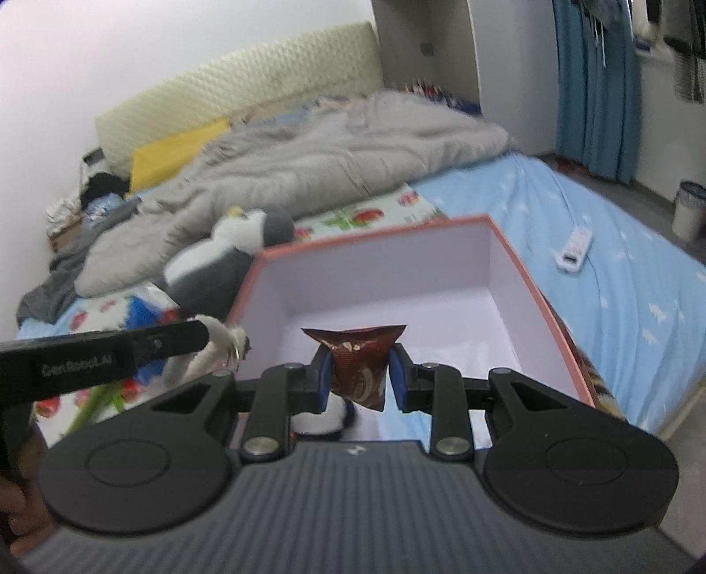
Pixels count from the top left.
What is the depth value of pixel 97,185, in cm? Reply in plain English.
The distance between the camera and pixel 97,185 comes out to 145.5 cm.
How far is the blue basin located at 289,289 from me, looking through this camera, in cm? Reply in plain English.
I can't see the blue basin here.
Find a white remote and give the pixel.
573,247
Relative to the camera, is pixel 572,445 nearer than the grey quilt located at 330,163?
Yes
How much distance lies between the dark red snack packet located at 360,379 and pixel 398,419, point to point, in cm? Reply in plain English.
Pixel 398,419 lies at a distance from the dark red snack packet located at 360,379 of about 19.9 cm.
